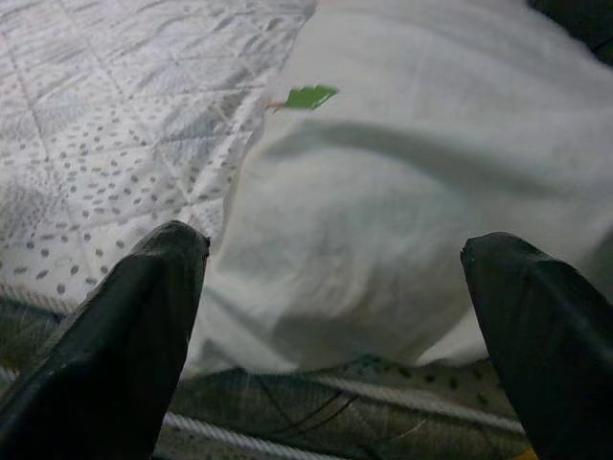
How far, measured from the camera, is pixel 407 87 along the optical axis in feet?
0.787

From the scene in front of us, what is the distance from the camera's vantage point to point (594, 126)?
180mm

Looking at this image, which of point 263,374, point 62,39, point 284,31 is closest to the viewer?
point 263,374

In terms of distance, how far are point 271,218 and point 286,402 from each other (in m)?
0.123

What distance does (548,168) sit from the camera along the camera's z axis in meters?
0.180

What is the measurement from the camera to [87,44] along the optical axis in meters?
0.575

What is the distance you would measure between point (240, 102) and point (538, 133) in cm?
40.2

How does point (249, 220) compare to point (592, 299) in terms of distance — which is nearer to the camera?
point (592, 299)

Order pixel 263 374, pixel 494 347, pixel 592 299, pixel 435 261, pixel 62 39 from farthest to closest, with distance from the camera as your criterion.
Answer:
pixel 62 39 → pixel 263 374 → pixel 435 261 → pixel 494 347 → pixel 592 299

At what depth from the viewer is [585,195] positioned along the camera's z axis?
172 mm

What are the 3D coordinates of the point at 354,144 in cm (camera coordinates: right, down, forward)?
(2.8, -4.7, 22.2)

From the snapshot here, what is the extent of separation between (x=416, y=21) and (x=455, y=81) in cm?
9.3

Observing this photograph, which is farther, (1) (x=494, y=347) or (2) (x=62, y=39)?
(2) (x=62, y=39)

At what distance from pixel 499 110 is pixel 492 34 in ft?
0.337

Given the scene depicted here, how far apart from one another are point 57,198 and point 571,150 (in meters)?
0.377

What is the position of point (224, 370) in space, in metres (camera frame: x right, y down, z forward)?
(-0.052, 0.091, 0.245)

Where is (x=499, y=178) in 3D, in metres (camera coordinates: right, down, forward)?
(0.095, -0.023, 0.190)

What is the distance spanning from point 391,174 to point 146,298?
0.549 ft

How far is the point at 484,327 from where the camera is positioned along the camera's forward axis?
0.306 ft

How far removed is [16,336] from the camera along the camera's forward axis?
274mm

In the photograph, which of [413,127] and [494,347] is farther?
[413,127]

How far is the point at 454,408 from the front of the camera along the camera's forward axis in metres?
0.250

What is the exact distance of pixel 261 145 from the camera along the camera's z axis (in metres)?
0.256
